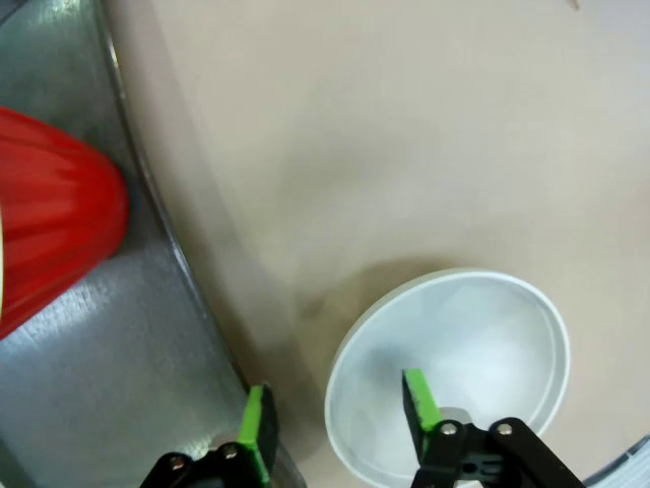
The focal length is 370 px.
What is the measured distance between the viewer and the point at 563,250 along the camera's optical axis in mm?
176

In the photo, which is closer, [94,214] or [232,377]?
[94,214]

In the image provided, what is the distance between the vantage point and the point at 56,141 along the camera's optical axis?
0.339ft

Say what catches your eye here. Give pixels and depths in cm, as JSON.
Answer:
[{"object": "white bowl", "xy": [488, 347], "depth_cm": 17.9}, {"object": "red cup", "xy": [51, 234], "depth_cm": 9.1}]

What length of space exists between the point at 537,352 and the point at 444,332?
0.164 ft

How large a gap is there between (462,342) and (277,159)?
131mm

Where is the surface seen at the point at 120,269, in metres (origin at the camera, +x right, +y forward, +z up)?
(-0.106, 0.171, -0.010)

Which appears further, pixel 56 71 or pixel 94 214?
pixel 56 71

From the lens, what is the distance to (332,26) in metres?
0.154

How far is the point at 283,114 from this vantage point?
0.162m

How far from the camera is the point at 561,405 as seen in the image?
195 mm

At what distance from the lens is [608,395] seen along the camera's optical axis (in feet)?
0.644

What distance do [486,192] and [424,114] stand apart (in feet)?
0.163

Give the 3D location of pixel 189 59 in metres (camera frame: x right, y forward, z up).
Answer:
(-0.066, 0.155, 0.093)

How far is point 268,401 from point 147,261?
94 mm

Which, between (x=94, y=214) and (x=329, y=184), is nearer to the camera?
(x=94, y=214)

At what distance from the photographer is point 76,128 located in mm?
157

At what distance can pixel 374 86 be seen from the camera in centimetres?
16.0
